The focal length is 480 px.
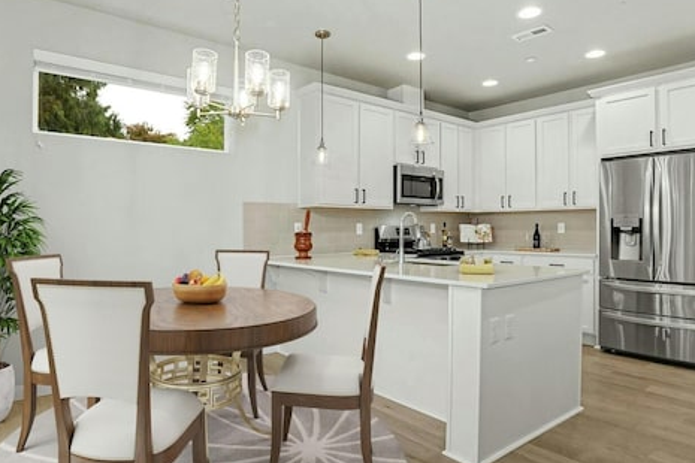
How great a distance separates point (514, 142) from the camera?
18.1ft

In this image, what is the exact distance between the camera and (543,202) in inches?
207

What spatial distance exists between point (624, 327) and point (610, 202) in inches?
44.8

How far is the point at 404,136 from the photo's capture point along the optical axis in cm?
506

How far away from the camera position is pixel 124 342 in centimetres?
149

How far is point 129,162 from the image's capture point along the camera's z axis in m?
3.62

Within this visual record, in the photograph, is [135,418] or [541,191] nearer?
[135,418]

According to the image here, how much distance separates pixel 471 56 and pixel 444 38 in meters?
0.53

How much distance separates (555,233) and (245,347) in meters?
4.74

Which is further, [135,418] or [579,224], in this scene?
[579,224]

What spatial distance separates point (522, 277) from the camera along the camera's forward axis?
2.57 m

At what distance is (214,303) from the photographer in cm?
226

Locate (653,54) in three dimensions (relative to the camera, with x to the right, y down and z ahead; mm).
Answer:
(2771, -1603, 4254)

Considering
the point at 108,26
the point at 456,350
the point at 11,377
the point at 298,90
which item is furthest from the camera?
the point at 298,90

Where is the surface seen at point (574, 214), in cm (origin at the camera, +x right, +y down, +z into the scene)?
(258, -20, 536)

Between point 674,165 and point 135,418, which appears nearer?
point 135,418

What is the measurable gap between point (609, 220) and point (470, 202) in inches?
70.2

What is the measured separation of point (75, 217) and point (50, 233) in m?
0.19

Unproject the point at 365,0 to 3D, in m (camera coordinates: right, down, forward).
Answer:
(0.13, -1.60, 3.28)

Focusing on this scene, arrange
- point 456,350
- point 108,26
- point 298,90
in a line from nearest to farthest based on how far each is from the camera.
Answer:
point 456,350 < point 108,26 < point 298,90

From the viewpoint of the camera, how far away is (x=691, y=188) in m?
3.85

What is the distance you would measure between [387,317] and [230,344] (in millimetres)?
1617

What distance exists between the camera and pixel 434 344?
2874mm
